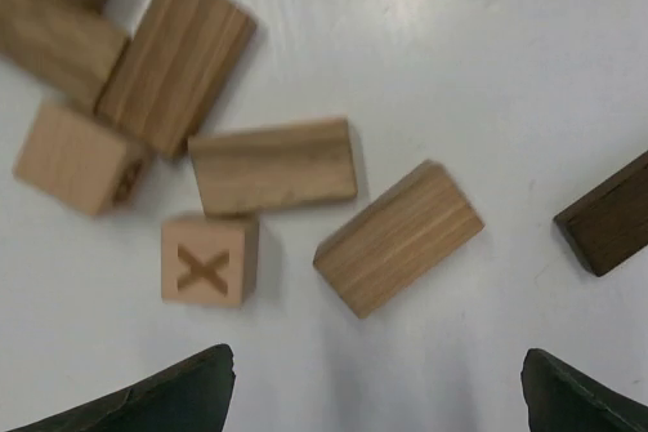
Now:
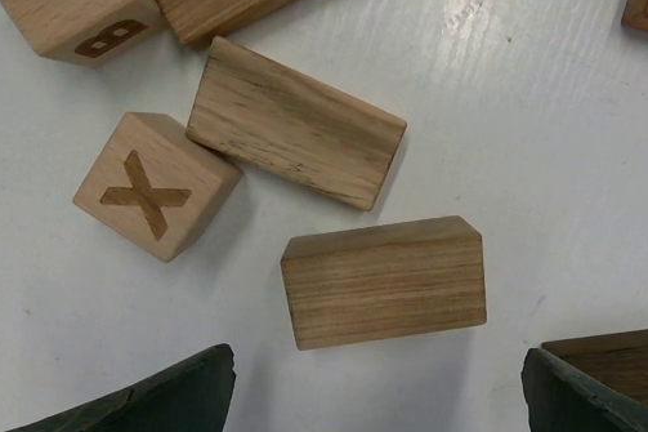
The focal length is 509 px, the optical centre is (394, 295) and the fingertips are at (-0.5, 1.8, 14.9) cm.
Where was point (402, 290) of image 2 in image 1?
[407, 237]
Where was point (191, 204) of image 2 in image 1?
[233, 258]
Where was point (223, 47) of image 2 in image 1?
[195, 144]
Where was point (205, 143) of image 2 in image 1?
[221, 213]
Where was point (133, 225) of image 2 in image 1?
[206, 294]
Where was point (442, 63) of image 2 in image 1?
[347, 57]
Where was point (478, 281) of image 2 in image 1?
[459, 199]
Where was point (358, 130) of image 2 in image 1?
[315, 142]
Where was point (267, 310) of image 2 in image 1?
[329, 306]
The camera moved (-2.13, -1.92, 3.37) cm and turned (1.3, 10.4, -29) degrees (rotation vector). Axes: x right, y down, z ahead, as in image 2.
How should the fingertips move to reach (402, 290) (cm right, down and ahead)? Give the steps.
In image 1: (407, 237)
Lens distortion: small
With the camera's turn undone = (407, 237) rotated by (-1.3, -10.4, 29) degrees = (342, 238)
Shift in x = 342 - 402 = -60 px
Pixels from centre = 342 - 394 = -52 px
Depth = (focal length · move right - pixels from centre · move ahead) / shift = (509 · (-2.13) - (-52) · 3.37) / (-60) = (-1084.17 - (-175.24)) / (-60) = -908.93 / (-60) = 15.1 cm
Right of the camera = (x - centre x) · depth / focal length = (402 - 394) · 15.1 / 509 = 0.2 cm
Down from the camera = (y - centre y) · depth / focal length = (290 - 295) · 15.1 / 509 = -0.1 cm
From the fingertips = (right, down, depth) - fingertips = (0.2, -0.1, 15.1) - (-0.5, 1.8, 14.9) = (0.7, -1.9, 0.2) cm
Would closing now pinch that exact spot? no
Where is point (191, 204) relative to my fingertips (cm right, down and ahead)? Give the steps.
In image 1: (233, 258)
Lens distortion: small
With the camera's turn undone = (233, 258) rotated by (-1.3, -10.4, 29) degrees = (168, 164)
Shift in y = 164 - 204 = -40 px
Pixels from centre = 164 - 295 = -131 px
Depth = (focal length · move down - pixels from centre · move ahead) / shift = (509 · (-1.92) - (-131) · 3.37) / (-40) = (-977.28 - (-441.47)) / (-40) = -535.81 / (-40) = 13.4 cm
Right of the camera = (x - centre x) · depth / focal length = (191 - 394) · 13.4 / 509 = -5.3 cm
Down from the camera = (y - centre y) · depth / focal length = (204 - 295) · 13.4 / 509 = -2.4 cm
From the fingertips = (right, down, depth) - fingertips = (-5.3, -2.4, 13.4) - (-0.5, 1.8, 14.9) = (-4.8, -4.2, -1.5) cm
Would closing now pinch that exact spot? no
